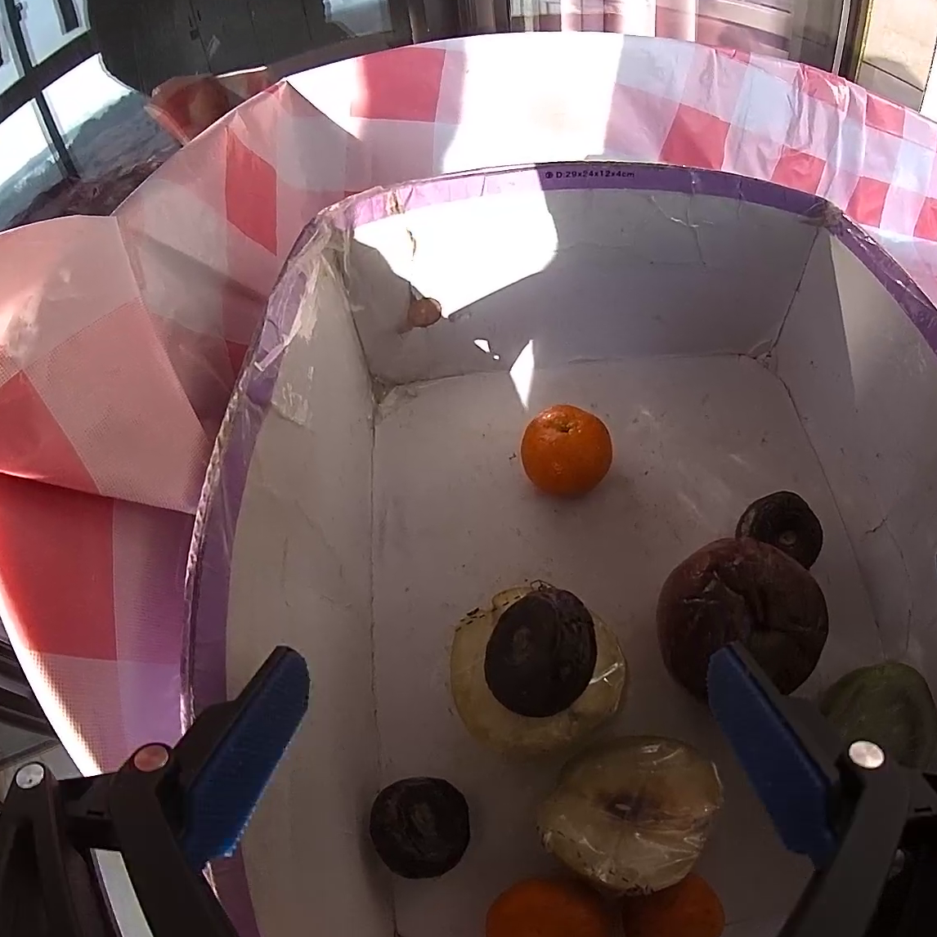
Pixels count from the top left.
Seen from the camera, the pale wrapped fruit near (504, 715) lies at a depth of 16cm.
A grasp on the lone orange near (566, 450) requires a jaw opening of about 4cm.
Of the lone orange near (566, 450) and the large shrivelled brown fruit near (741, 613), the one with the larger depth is the lone orange.
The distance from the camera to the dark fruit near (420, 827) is 15cm.
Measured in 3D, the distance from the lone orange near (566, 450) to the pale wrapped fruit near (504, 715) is 11cm.
